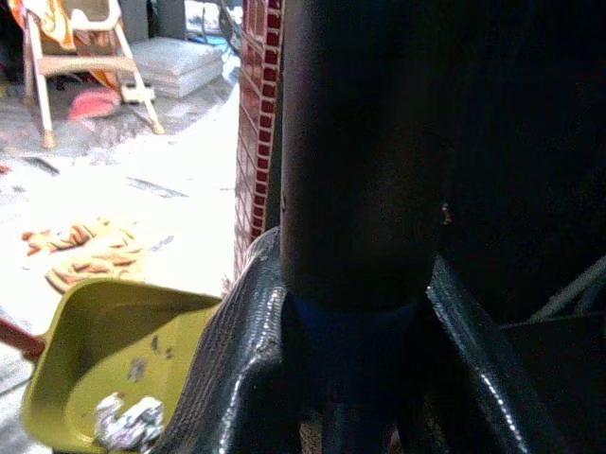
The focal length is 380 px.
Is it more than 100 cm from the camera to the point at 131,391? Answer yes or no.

no

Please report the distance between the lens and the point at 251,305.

6.1 cm

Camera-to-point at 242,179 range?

61.2 cm

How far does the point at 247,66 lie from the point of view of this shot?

51.6 cm

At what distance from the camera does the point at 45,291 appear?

107.0 cm

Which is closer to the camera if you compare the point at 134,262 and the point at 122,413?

the point at 122,413

